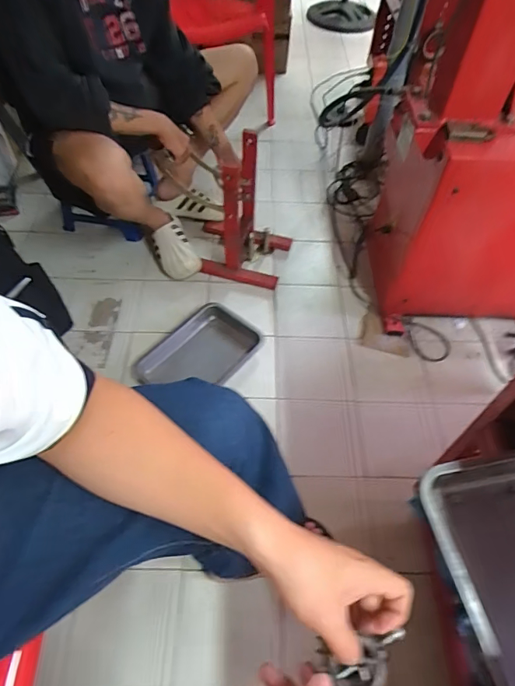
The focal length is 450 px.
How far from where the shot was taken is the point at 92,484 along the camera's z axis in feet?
1.416

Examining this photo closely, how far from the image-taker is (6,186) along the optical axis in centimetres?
134.0

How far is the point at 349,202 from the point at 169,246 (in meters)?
0.664

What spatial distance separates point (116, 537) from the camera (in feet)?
1.505

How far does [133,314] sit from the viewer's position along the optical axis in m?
1.228

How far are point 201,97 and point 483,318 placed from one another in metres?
0.998

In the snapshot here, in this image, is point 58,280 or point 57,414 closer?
point 57,414

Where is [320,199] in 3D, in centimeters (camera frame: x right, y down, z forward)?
(21.7, -49.6, 157.2)

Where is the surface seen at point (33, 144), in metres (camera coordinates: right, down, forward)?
(-0.490, -0.434, 0.992)

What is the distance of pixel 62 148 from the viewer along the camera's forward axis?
0.844m

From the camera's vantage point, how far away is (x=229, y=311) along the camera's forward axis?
1237mm

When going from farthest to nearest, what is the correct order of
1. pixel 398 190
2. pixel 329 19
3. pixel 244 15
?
pixel 329 19 → pixel 244 15 → pixel 398 190

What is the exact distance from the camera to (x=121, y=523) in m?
0.461

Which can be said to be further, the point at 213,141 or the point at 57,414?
the point at 213,141

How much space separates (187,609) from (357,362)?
0.703 m

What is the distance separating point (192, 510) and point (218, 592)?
0.590 m

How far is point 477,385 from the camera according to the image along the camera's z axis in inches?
45.95

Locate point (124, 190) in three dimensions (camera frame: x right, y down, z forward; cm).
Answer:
(-26.8, -30.7, 91.8)

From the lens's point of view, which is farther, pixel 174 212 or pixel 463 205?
pixel 174 212

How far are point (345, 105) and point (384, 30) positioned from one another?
64.6cm

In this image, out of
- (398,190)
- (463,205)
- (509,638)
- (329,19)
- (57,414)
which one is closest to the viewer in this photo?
(57,414)

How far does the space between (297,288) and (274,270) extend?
0.110 metres

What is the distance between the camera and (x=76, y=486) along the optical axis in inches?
17.59
